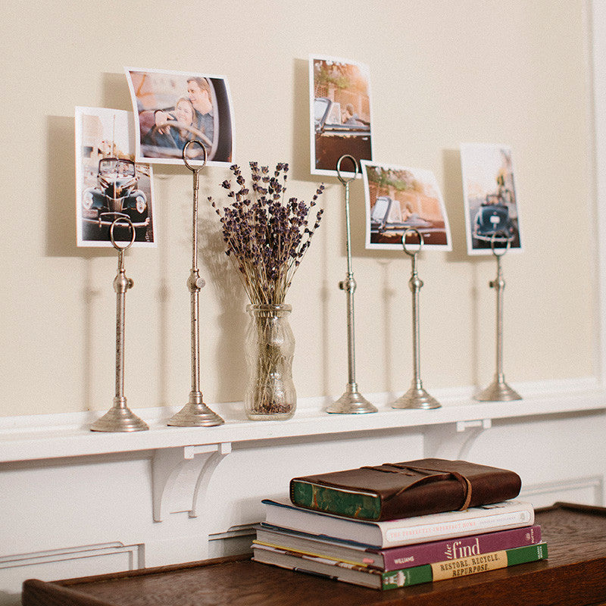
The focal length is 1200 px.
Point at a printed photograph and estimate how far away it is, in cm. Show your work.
Position in the image: (110, 180)
Edges: (99, 107), (120, 241)
Span in the image = sqrt((120 - 99)^2 + (241 - 107)^2) = 136 px
Physical span ≈ 14.4 cm
Distance = focal length * physical span / span in the image = 1200 * 14.4 / 136 = 127.1 cm
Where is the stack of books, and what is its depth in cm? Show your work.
Position in the image: (393, 536)
Edges: (257, 532), (538, 536)
Span in the image = sqrt((538 - 257)^2 + (536 - 532)^2) = 281 px
Physical span ≈ 28.3 cm
Distance = focal length * physical span / span in the image = 1200 * 28.3 / 281 = 120.9 cm
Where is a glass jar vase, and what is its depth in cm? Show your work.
Position in the image: (270, 363)
Edges: (270, 304), (270, 420)
Span in the image = 420 - 304 = 116 px
Physical span ≈ 12.6 cm
Distance = focal length * physical span / span in the image = 1200 * 12.6 / 116 = 130.3 cm
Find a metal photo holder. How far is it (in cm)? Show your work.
Position in the image: (195, 287)
Edges: (195, 139), (197, 426)
Span in the image = sqrt((197 - 195)^2 + (426 - 139)^2) = 287 px
Physical span ≈ 30.5 cm
Distance = focal length * physical span / span in the image = 1200 * 30.5 / 287 = 127.5 cm
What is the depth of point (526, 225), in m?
1.61
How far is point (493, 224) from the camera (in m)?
1.54
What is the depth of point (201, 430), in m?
1.25
